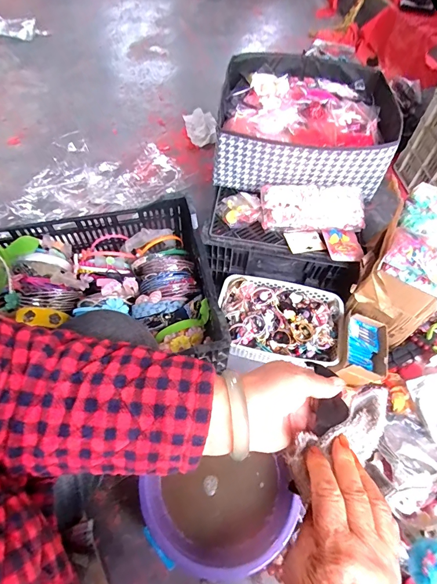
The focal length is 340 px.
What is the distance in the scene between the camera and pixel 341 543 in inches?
8.80

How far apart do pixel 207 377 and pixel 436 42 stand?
1.780 m

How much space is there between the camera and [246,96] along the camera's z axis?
821 mm

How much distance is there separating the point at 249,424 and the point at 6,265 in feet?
2.335

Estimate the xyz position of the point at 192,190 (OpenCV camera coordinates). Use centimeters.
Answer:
(-8.8, -34.0, 113.2)

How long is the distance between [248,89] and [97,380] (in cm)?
80.4

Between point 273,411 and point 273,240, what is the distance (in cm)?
57.7

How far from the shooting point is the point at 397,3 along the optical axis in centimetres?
151.3

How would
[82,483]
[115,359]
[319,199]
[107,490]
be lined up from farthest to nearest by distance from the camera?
[319,199]
[107,490]
[82,483]
[115,359]

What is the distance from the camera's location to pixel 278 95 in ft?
2.639

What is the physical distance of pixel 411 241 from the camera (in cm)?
67.0

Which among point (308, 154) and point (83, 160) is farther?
point (83, 160)

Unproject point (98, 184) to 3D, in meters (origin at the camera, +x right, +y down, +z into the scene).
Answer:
(-0.372, -0.332, 1.048)

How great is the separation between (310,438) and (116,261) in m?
0.661

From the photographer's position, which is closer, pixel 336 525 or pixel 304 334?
pixel 336 525

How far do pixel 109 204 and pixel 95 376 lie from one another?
33.31 inches

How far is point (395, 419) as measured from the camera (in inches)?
29.97

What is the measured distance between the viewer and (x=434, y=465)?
683 mm

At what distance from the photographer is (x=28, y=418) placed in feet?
0.840

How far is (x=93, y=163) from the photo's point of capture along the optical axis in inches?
42.18

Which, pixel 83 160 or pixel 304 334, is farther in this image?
pixel 83 160

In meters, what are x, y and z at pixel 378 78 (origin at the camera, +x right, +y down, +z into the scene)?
(0.410, -0.545, 0.867)

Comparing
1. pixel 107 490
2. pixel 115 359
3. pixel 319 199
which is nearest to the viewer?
pixel 115 359
